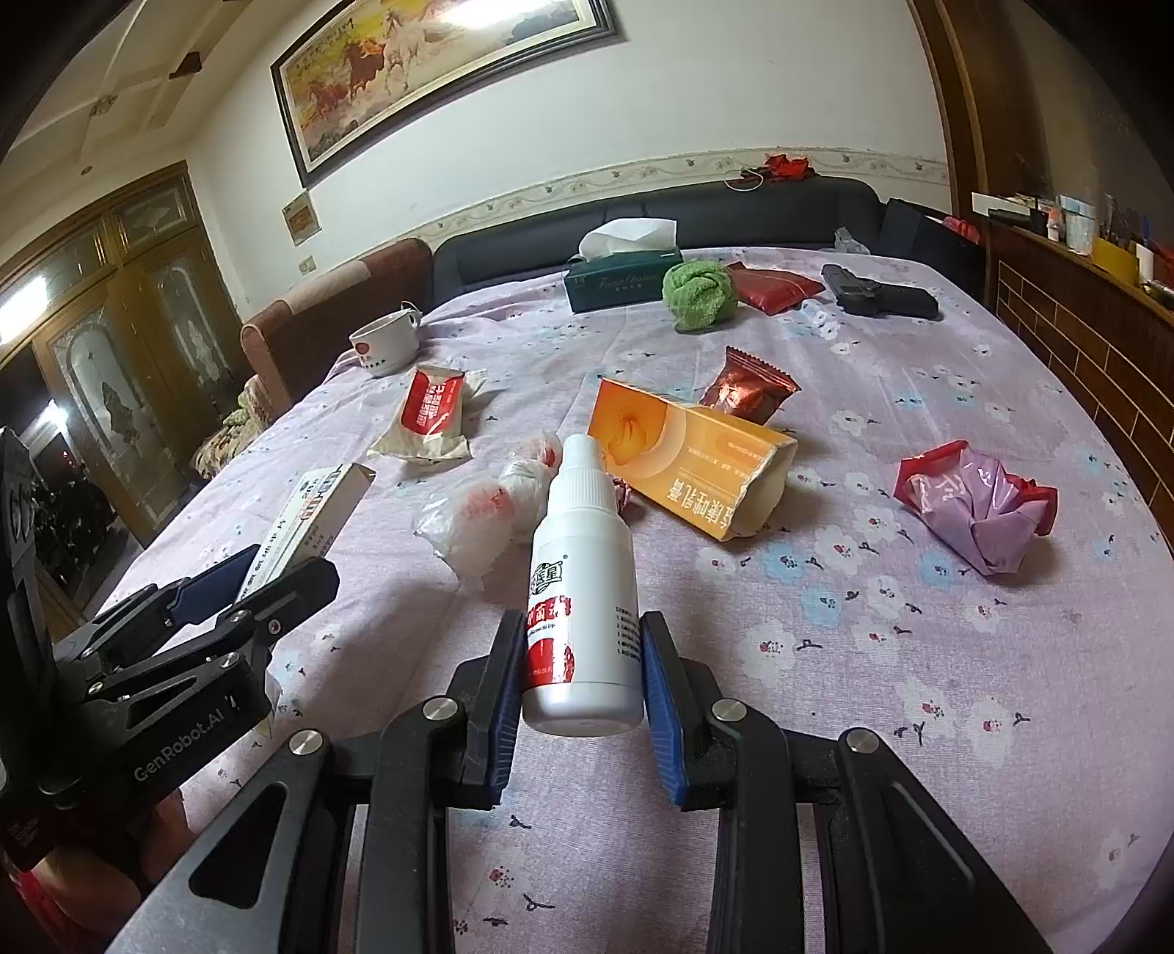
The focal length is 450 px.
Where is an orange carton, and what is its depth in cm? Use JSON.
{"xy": [690, 456], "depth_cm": 19.4}
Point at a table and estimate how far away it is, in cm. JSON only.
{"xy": [881, 661], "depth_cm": 12.7}
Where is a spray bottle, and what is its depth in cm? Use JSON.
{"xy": [584, 588], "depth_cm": 10.9}
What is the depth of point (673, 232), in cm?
44.8
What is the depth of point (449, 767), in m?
0.067
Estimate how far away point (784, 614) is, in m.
0.156
